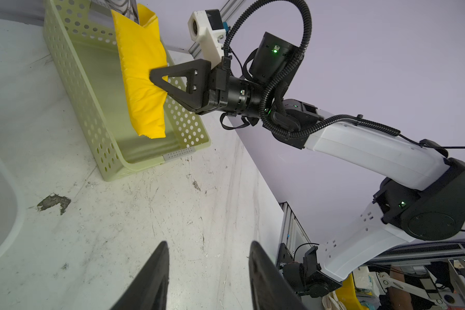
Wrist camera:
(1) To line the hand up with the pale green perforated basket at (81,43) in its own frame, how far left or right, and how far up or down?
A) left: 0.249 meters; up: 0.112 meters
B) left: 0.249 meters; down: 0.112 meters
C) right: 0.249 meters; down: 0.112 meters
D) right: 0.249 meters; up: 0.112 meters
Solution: A
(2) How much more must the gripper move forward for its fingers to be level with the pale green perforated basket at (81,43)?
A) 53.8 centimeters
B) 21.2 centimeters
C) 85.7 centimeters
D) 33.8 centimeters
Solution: D
